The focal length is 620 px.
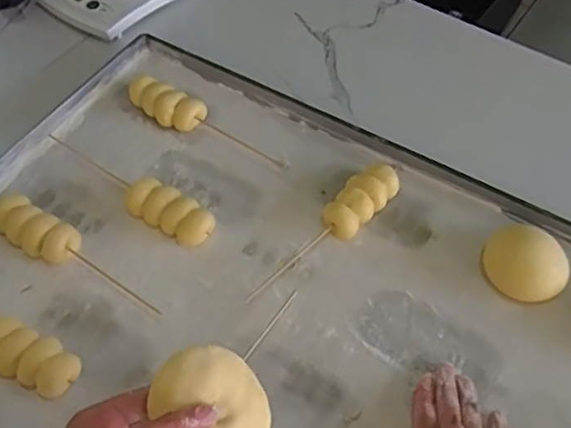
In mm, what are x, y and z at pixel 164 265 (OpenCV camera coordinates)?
(-103, 44, 530)

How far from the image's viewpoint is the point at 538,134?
668mm

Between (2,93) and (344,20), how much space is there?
15.13 inches

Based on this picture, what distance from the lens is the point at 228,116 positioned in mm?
628

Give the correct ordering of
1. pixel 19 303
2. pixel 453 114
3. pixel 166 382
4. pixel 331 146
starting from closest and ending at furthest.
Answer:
1. pixel 166 382
2. pixel 19 303
3. pixel 331 146
4. pixel 453 114

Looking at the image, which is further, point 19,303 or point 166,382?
point 19,303

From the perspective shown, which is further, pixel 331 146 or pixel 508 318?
pixel 331 146

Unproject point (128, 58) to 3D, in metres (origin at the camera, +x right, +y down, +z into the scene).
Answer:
(-0.166, -0.165, 0.660)

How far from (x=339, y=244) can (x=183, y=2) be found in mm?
384

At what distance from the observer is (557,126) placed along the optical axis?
26.32 inches

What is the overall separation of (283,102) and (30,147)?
0.818 feet

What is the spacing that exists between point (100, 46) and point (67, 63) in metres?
0.04

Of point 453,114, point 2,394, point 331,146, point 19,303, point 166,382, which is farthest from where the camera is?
point 453,114

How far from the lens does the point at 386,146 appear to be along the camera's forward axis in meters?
0.60

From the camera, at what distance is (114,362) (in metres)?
0.47

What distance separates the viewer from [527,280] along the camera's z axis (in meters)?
0.51

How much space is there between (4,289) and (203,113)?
0.24 meters

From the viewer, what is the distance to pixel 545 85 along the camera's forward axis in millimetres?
682

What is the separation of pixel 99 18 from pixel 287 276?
14.76 inches

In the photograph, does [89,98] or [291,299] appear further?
[89,98]

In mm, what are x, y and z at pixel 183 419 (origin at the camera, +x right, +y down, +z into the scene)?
(-57, 114, 345)

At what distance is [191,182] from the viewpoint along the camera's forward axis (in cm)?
58.2

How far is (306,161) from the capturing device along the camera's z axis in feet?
1.96
